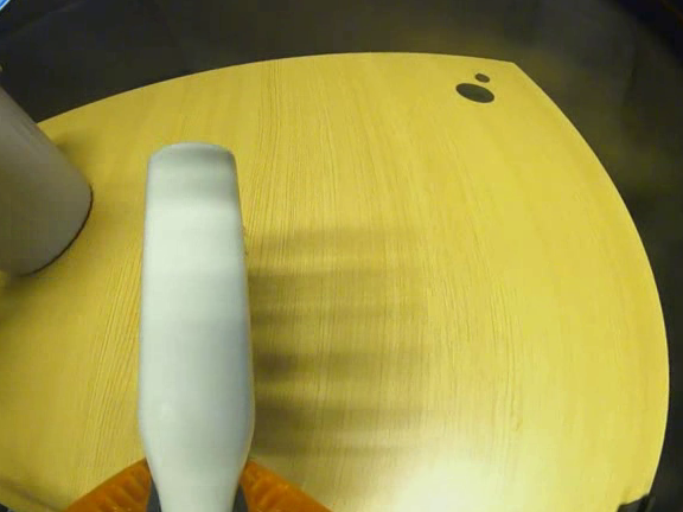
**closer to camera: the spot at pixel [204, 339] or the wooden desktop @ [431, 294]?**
the spot at pixel [204, 339]

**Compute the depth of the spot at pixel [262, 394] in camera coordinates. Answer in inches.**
10.8 inches

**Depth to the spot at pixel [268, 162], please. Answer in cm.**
40.6 centimetres

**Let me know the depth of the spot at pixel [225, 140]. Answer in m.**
0.435 metres

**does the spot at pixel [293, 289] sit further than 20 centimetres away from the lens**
yep

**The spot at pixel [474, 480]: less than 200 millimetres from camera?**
nope

